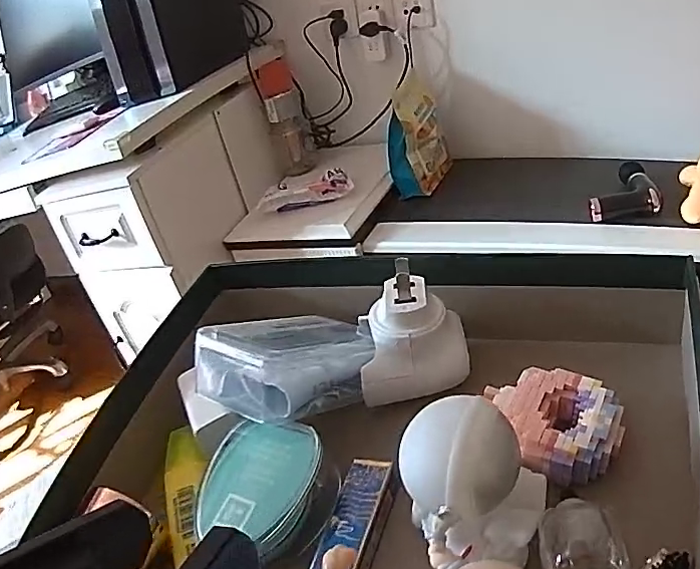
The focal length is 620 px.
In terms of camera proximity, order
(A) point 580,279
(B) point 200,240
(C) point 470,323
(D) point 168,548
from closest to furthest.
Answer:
(D) point 168,548 < (A) point 580,279 < (C) point 470,323 < (B) point 200,240

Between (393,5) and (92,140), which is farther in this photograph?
(393,5)

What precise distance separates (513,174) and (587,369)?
0.979 m

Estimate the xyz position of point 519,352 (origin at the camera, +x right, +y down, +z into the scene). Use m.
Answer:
(0.090, 0.036, 0.319)

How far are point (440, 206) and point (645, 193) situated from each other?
389mm

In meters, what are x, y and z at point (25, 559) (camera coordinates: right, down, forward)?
(-0.074, 0.054, 0.112)

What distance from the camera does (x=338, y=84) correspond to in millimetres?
1351

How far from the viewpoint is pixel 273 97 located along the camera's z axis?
1.304m

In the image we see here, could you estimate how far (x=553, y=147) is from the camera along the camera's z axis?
4.092 feet

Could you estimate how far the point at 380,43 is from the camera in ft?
4.129

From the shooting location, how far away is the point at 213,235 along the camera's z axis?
1.221 m

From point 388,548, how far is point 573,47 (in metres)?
1.127

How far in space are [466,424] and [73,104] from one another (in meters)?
1.598

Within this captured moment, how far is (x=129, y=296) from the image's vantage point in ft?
3.980

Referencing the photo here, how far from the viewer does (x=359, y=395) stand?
0.980 ft

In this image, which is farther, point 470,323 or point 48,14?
point 48,14

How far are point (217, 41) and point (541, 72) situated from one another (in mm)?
676

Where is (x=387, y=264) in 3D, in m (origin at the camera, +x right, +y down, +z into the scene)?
(0.020, -0.011, 0.335)

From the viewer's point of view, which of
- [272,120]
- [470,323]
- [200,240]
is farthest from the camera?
[272,120]

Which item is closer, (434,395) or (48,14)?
(434,395)

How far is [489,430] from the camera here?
20.0 cm

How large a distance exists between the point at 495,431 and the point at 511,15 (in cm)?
112.7

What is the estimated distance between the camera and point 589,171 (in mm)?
1152
